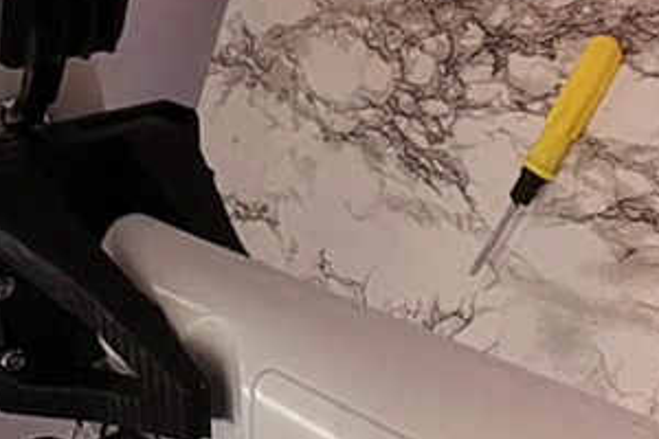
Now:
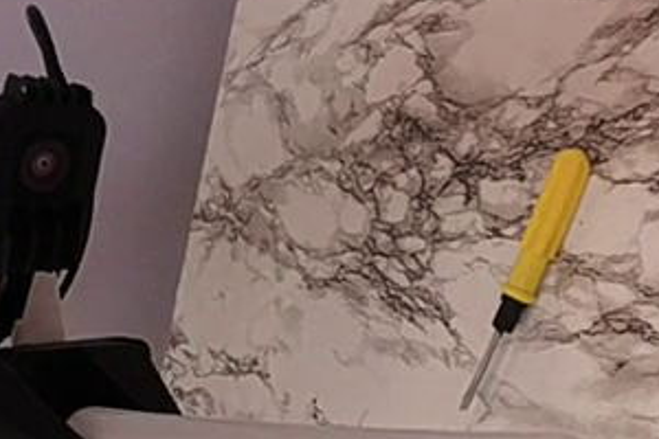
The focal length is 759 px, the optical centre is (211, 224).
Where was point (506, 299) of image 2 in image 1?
[525, 172]
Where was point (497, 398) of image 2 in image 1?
[506, 268]
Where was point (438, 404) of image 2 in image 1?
[446, 268]
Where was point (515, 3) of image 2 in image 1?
out of view
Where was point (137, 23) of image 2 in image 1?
out of view
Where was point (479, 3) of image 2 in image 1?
out of view
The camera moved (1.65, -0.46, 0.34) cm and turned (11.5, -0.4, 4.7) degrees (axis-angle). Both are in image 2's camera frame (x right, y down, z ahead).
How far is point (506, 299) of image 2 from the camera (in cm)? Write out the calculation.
Match in image 1: (525, 172)
Lens distortion: too large to triangulate
Depth ≈ 36.9 cm
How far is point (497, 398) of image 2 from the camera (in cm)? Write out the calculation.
Match in image 1: (506, 268)
Lens distortion: too large to triangulate
Depth ≈ 37.8 cm
